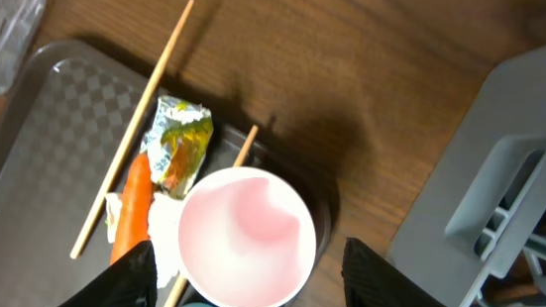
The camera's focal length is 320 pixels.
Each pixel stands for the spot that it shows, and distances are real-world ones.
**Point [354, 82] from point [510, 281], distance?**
175 millimeters

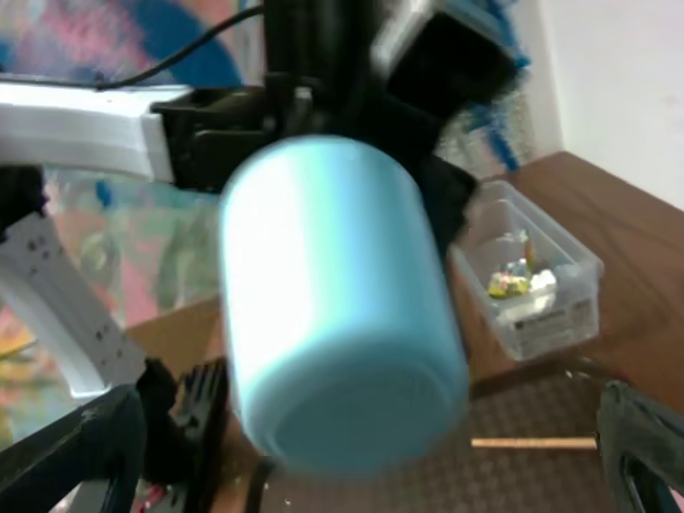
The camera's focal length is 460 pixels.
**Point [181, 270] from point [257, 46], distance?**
524 millimeters

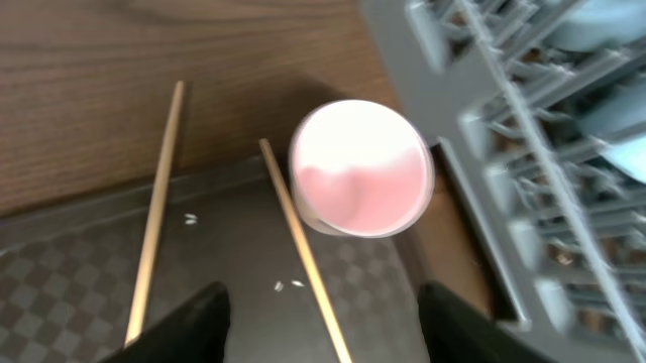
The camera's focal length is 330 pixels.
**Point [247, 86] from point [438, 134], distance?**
157 millimeters

